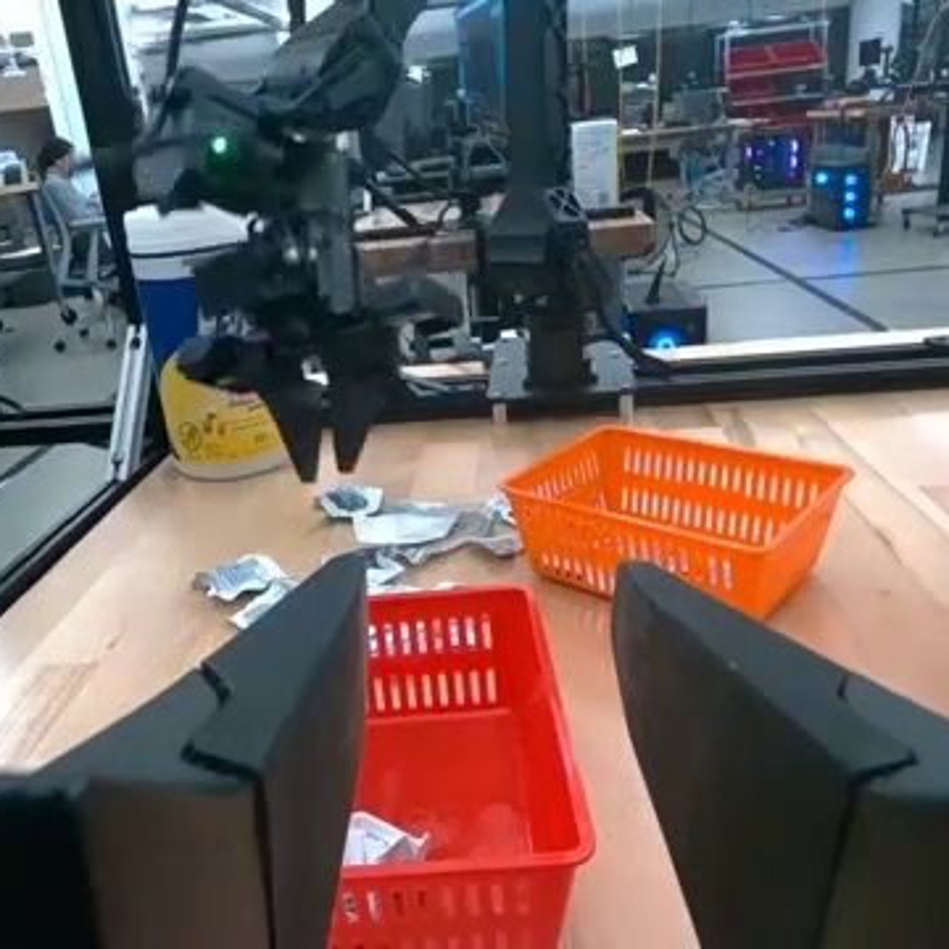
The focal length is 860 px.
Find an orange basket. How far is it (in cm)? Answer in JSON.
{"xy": [707, 510], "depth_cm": 54.7}
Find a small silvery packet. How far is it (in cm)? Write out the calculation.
Pixel: (238, 578)
Endpoints: (204, 592), (278, 565)
Span in pixels = sqrt((278 - 204)**2 + (592 - 565)**2) = 79 px
True span ~ 5.1 cm
Distance = focal length * true span / span in pixels = 860 * 5.1 / 79 = 55.5 cm
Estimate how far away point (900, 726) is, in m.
0.063
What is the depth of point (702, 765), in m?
0.079
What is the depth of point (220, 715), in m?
0.067
